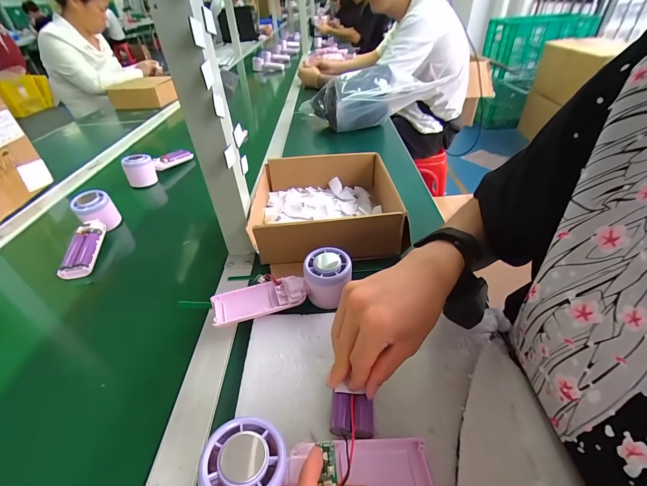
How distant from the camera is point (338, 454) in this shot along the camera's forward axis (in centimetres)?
24.3

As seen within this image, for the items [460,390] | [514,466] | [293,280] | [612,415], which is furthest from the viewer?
[293,280]

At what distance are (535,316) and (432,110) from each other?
118.9 centimetres

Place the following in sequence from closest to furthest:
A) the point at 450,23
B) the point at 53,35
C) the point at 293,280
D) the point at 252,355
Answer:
the point at 252,355
the point at 293,280
the point at 450,23
the point at 53,35

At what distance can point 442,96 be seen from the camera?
3.941 ft

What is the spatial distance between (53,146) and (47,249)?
1038 mm

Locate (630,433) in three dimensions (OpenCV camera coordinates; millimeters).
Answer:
(192, 119, 194)

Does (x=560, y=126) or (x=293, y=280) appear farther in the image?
(x=293, y=280)

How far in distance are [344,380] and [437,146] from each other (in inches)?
51.23

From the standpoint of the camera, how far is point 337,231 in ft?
1.312

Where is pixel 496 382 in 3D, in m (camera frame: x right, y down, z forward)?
(0.155, 0.125, 0.277)

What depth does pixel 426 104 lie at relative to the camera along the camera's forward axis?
1.216 meters

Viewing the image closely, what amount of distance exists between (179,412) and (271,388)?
3.59 inches

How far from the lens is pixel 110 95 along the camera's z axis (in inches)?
45.05

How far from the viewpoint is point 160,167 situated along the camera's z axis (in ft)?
2.263

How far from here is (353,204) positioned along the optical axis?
521mm

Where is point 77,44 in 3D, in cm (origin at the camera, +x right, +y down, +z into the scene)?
(-105.7, -84.9, 132.1)

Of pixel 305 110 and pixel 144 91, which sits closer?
pixel 305 110

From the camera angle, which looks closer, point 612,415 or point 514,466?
point 612,415

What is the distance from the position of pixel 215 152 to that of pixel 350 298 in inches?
9.63

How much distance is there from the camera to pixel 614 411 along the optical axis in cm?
20.1

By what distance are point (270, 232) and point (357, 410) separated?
22.6cm

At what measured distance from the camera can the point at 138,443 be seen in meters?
0.628
